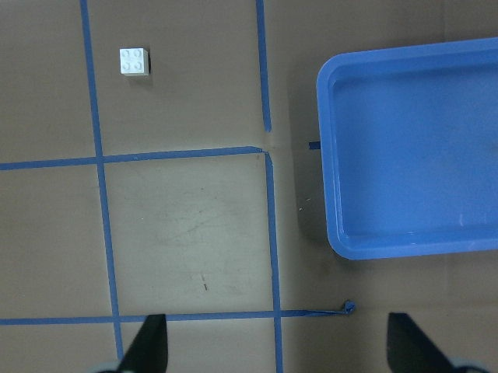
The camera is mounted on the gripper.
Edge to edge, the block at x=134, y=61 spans 1.5 in.
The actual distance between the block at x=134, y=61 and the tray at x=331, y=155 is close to 11.4 in.
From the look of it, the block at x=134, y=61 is 19.0 in from the camera.
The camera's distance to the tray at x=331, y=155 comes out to 18.2 in.
